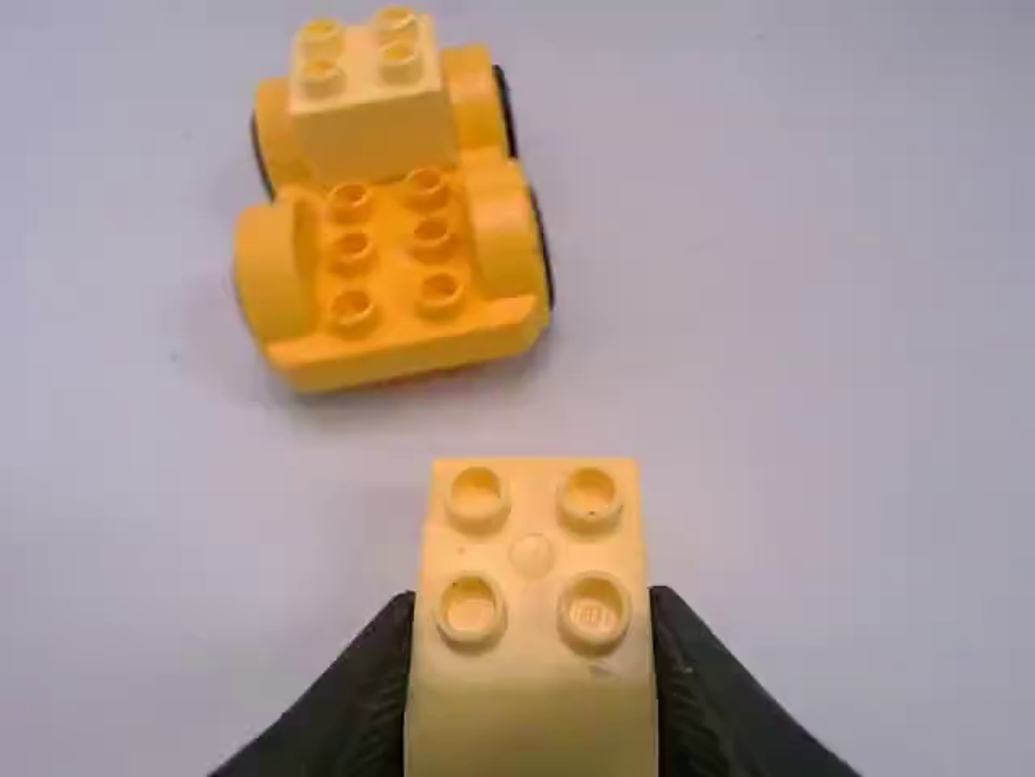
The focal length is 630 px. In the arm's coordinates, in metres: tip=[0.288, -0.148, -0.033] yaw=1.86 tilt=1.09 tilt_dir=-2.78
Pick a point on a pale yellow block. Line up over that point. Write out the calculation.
Pale yellow block: at (369, 106)
Spot straight below the gripper: (534, 624)
Gap right in the picture ~ -0.028 m
Gap up in the picture ~ 0.094 m
Picture right, in the arm's axes = (cos(yaw), sin(yaw)) = (cos(1.86), sin(1.86)) = (-0.285, 0.958)
Picture up, in the arm's axes = (-sin(yaw), cos(yaw)) = (-0.958, -0.285)
Move = gap right * picture right + gap up * picture up = -0.028 * (-0.285, 0.958) + 0.094 * (-0.958, -0.285) = (-0.082, -0.054) m
Target = tip + move = (0.288, -0.148) + (-0.082, -0.054) = (0.206, -0.202) m
Distance to move = sqrt((-0.082)**2 + (-0.054)**2) = 0.098 m
Lined up before the move (within 0.02 m)? 0.098 >= 0.02, so no
